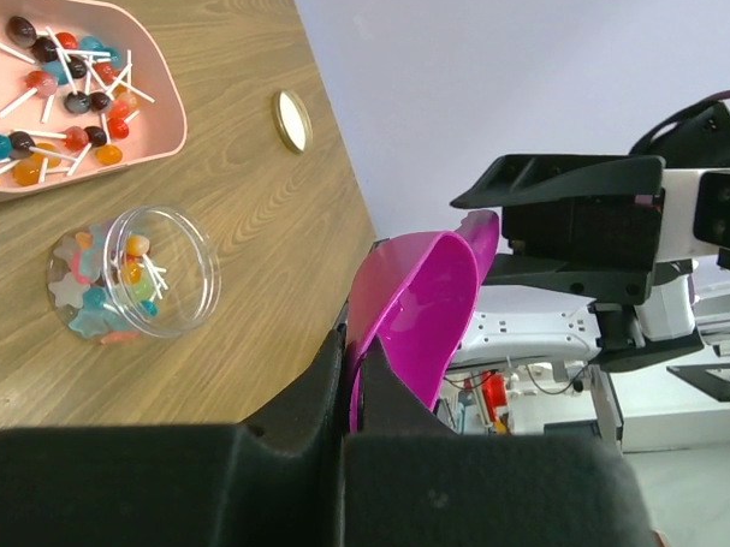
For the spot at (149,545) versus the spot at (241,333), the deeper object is the spot at (241,333).
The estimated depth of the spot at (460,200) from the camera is 27.7 centimetres.
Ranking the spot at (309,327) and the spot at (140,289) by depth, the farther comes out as the spot at (309,327).
